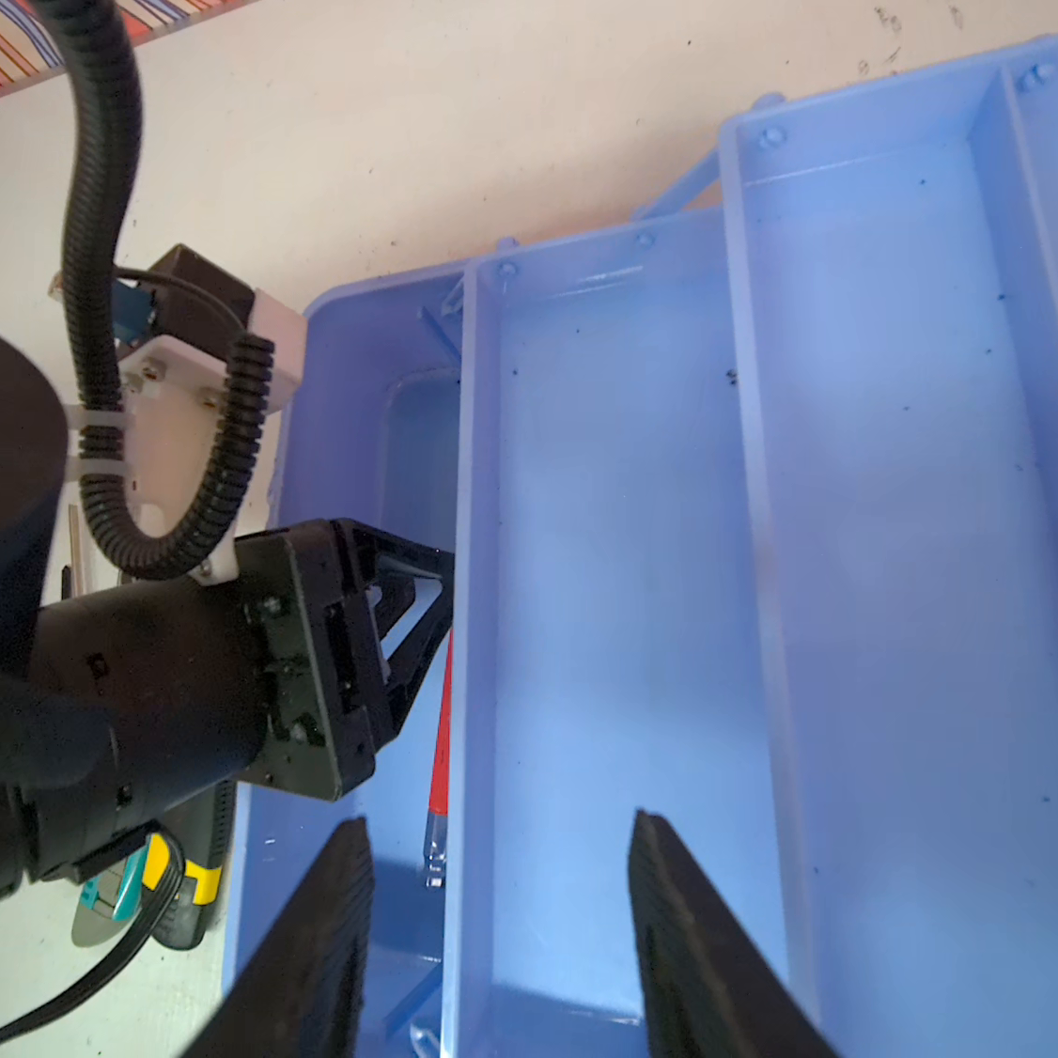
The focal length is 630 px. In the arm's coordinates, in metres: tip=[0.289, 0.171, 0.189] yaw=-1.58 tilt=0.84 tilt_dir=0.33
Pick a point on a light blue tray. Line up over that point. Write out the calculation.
Light blue tray: at (894, 515)
Where the gripper would land: (605, 781)
Error right in the picture: about 0.076 m
Error up in the picture: about 0.059 m
Picture right, in the arm's axes = (cos(yaw), sin(yaw)) = (cos(-1.58), sin(-1.58)) = (-0.009, -1.000)
Picture up, in the arm's axes = (-sin(yaw), cos(yaw)) = (1.000, -0.009)
Move = error right * picture right + error up * picture up = 0.076 * (-0.009, -1.000) + 0.059 * (1.000, -0.009) = (0.058, -0.077) m
New position = tip + move = (0.289, 0.171) + (0.058, -0.077) = (0.347, 0.094) m
Distance to move = sqrt(0.058^2 + (-0.077)^2) = 0.096 m
Lined up to begin with (within 0.02 m)? 0.096 >= 0.02, so no
